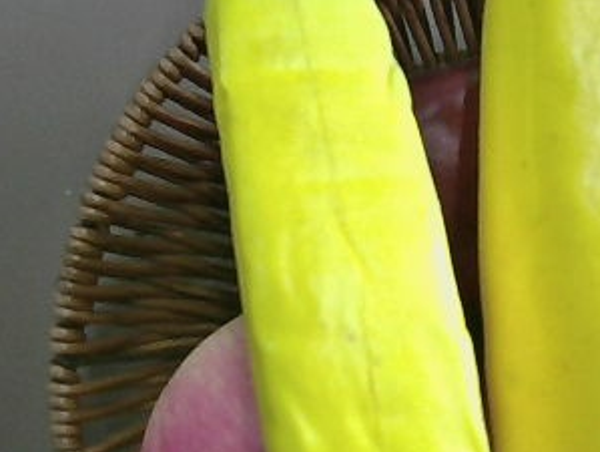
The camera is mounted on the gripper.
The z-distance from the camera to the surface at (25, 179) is 268 mm.
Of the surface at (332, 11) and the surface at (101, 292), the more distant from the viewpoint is the surface at (101, 292).
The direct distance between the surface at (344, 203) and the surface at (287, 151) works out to 13 mm.
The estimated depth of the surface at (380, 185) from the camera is 147 mm.
